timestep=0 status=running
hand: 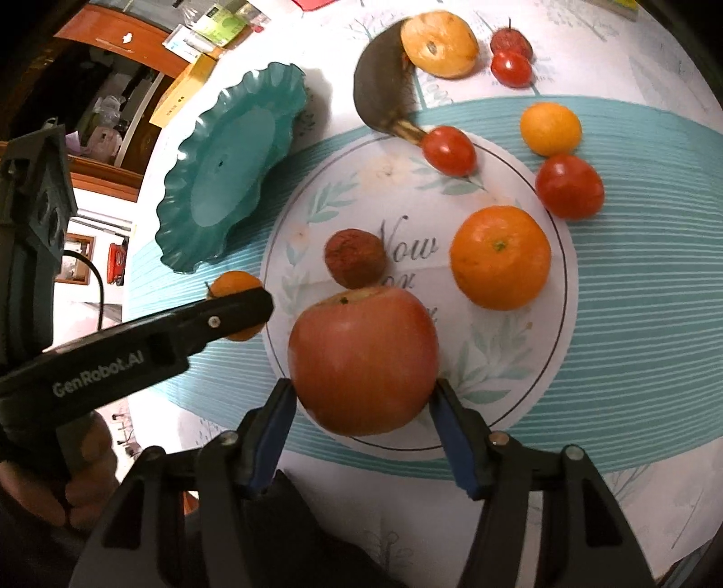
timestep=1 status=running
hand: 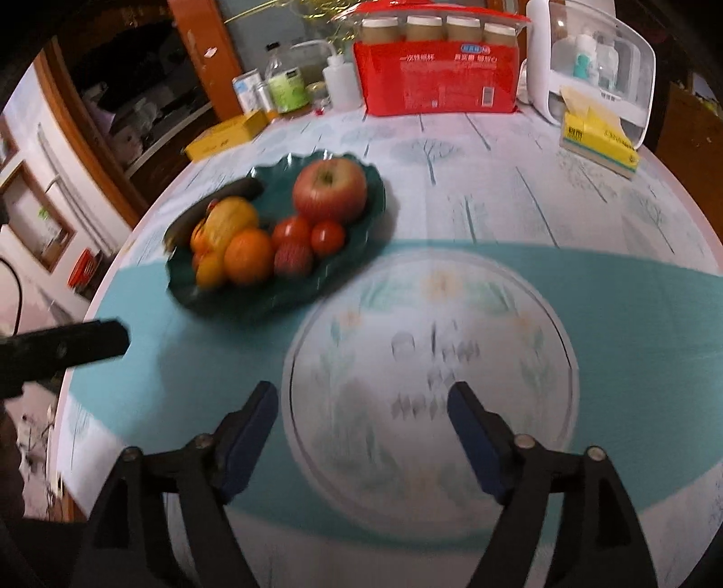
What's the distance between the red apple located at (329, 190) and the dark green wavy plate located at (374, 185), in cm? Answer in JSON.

{"value_cm": 6.1}

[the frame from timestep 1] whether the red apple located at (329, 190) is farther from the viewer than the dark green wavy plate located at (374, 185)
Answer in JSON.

{"value": false}

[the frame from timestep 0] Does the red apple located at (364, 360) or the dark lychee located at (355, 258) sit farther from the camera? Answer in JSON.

{"value": "dark lychee"}

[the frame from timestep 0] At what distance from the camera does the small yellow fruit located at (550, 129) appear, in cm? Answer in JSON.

{"value_cm": 9.0}

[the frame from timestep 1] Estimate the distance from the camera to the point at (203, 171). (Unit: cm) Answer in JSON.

{"value_cm": 44.4}

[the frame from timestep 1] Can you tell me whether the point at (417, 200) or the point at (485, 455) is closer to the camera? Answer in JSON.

{"value": "point at (485, 455)"}

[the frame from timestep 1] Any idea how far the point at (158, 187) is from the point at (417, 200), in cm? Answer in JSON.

{"value_cm": 143.3}

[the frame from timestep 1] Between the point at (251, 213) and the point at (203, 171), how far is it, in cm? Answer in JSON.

{"value_cm": 36.8}

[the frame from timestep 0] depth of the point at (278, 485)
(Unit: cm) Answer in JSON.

{"value_cm": 17.1}

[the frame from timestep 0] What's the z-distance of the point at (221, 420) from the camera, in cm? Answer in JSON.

{"value_cm": 21.9}

